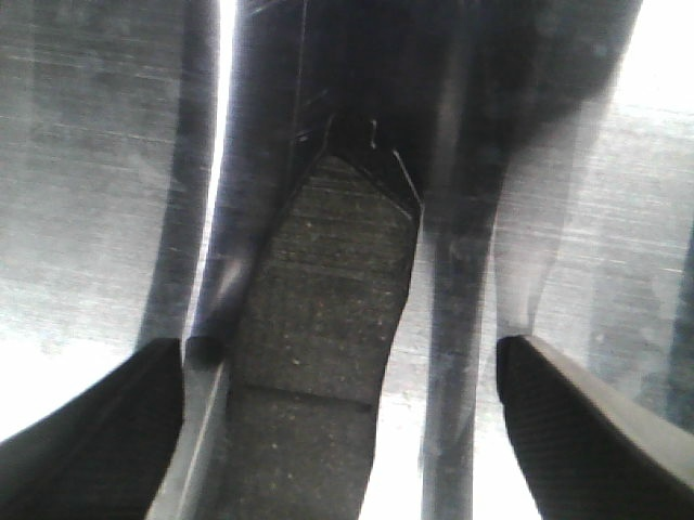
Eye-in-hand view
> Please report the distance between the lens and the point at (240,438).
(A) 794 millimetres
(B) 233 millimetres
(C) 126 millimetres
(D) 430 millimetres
C
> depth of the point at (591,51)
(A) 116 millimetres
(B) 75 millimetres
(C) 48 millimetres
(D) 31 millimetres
A
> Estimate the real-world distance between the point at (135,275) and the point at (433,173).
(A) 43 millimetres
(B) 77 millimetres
B
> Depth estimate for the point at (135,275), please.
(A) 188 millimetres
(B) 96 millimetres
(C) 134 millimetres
C
